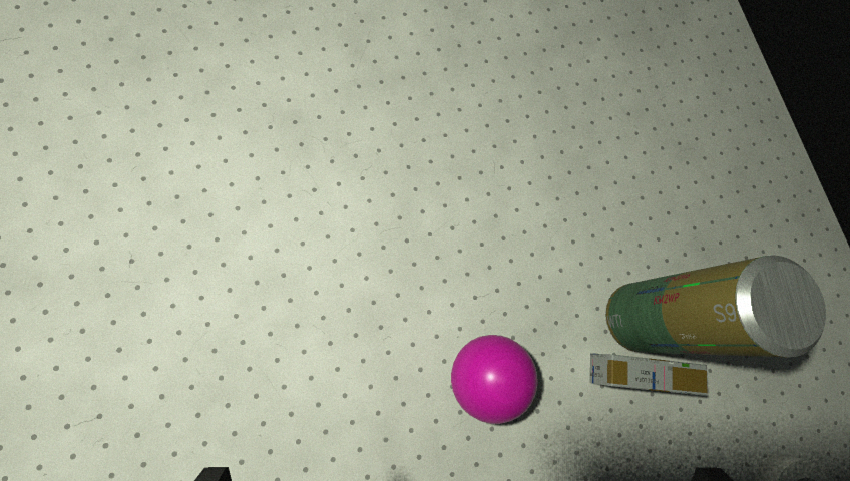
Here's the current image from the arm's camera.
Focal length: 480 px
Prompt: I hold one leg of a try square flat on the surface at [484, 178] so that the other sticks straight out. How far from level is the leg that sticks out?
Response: 90 degrees.

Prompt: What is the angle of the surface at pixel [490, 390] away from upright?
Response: 66 degrees.

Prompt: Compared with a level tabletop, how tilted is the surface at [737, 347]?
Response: 90 degrees.

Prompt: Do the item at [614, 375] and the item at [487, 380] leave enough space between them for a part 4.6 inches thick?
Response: No.

